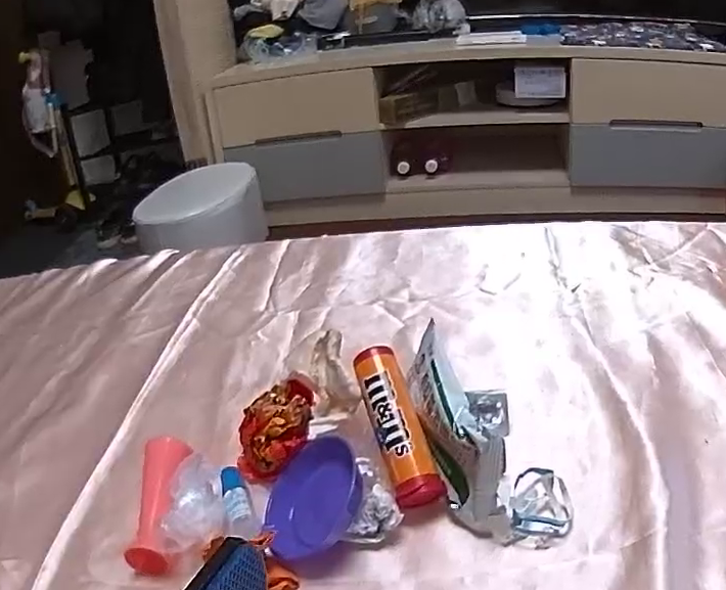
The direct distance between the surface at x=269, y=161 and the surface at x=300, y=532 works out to 152.2 cm.
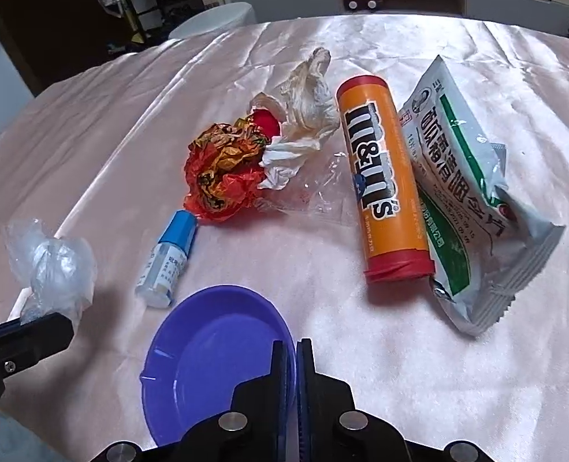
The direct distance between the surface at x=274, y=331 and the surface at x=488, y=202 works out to 9.3 cm.
